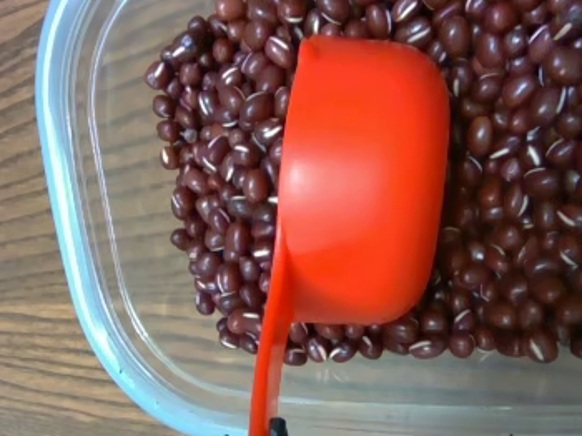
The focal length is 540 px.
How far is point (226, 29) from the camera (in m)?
0.131
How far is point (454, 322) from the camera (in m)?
0.122
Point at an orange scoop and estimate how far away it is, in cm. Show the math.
Position in the image: (368, 127)
Endpoints: (275, 249), (430, 269)
Size in pixels = sqrt((430 - 275)^2 + (269 - 249)^2) = 156 px
Real size: about 3.1 cm
Depth = focal length * real size / size in pixels = 540 * 3.1 / 156 = 10.7 cm
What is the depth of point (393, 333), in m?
0.125
